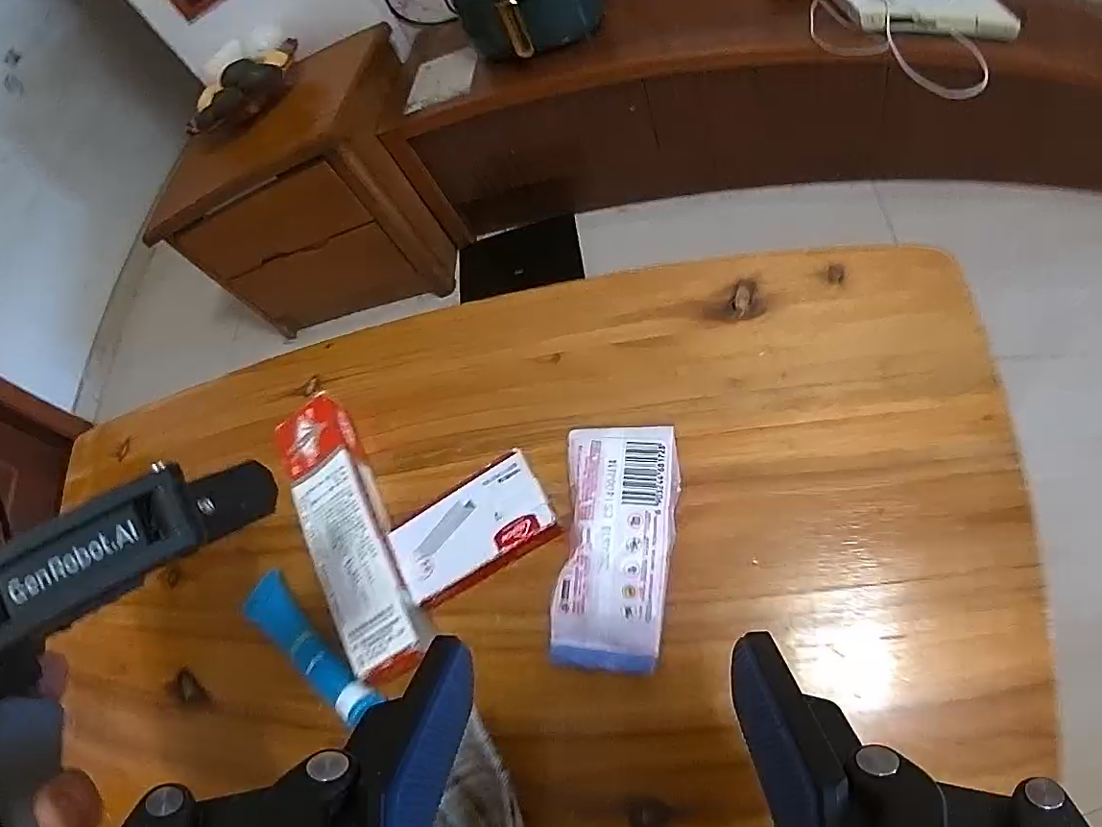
(1) Claim one: the pink packet at (621, 547) sits left of the tube. Claim two: the pink packet at (621, 547) sits right of the tube. Which claim is false, the second claim or the first claim?
Solution: The first claim
(2) Would a person facing the camera see the pink packet at (621, 547) to the left of the tube?
Solution: Yes
